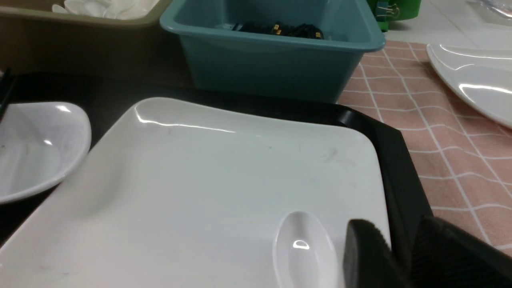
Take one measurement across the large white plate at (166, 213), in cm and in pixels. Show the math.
Real span ≈ 25.3 cm
Opposite edges: (53, 193), (383, 193)
Span in the image = 383 - 53 = 330 px
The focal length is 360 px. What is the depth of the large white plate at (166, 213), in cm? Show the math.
Distance from the camera = focal length · real span / span in the image = 360 · 25.3 / 330 = 27.6 cm
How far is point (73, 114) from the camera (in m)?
0.330
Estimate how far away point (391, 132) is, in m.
0.347
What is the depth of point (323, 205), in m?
0.296
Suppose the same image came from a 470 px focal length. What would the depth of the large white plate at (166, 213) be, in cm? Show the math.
Distance from the camera = focal length · real span / span in the image = 470 · 25.3 / 330 = 36.0 cm
